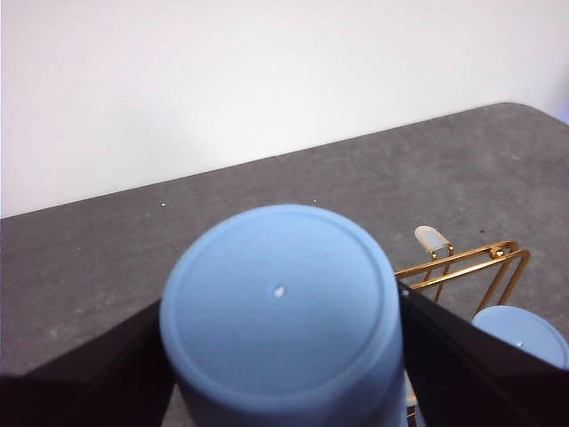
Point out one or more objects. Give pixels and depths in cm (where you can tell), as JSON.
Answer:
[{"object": "racked cup", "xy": [520, 334], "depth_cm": 25.3}, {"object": "rack", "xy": [471, 268]}]

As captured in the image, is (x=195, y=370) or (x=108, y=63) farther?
(x=108, y=63)

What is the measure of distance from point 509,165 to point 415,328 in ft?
2.17

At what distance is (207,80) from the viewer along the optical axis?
550mm

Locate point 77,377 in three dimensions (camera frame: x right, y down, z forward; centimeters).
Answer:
(-4.0, 3.1, 7.6)

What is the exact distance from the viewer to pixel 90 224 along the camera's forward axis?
21.84 inches

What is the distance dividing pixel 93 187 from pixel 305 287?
0.56 metres

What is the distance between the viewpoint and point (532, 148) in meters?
0.71

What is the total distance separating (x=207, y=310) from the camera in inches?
3.74

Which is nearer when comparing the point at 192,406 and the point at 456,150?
the point at 192,406

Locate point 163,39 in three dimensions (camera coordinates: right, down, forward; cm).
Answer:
(-15.7, -21.5, 49.9)

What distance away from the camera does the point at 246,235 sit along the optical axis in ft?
0.35

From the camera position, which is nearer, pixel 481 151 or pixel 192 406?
pixel 192 406

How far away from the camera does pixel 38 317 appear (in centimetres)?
44.0

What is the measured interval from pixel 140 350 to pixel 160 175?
0.54 metres

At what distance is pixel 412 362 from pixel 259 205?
1.595 feet

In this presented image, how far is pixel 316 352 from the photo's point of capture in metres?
0.09

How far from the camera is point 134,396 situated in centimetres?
9.2
